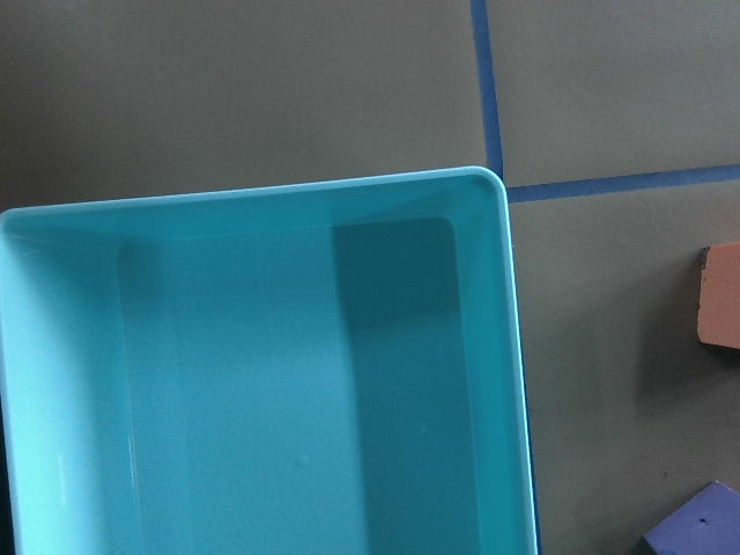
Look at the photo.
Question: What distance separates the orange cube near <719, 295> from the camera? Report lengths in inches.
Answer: 12.8

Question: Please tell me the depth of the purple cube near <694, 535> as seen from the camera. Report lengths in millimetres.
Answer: 319

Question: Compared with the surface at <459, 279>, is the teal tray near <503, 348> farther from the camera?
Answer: no

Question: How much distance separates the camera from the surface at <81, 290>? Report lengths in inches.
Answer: 12.4

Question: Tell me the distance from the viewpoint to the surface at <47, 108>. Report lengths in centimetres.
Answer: 35.3

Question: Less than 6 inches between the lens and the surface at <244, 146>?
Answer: no

